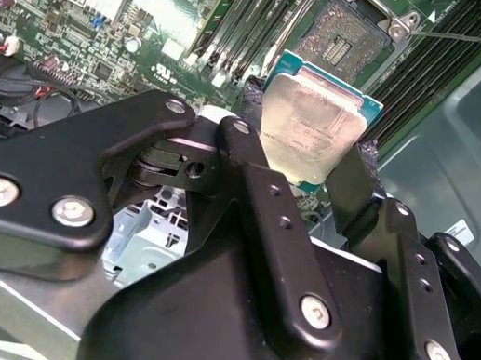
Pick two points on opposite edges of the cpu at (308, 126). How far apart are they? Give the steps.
Actual span: about 4.0 cm
Edges: (263, 99), (347, 150)
Span in the image = sqrt((347 - 263)^2 + (150 - 99)^2) = 98 px
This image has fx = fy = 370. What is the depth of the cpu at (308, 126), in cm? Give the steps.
Depth = focal length * actual span / span in the image = 370 * 4.0 / 98 = 15.1 cm
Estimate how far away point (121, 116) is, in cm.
8.9
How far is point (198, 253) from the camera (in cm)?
7.1
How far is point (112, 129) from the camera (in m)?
0.08
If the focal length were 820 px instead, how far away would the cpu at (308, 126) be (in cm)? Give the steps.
Depth = focal length * actual span / span in the image = 820 * 4.0 / 98 = 33.5 cm
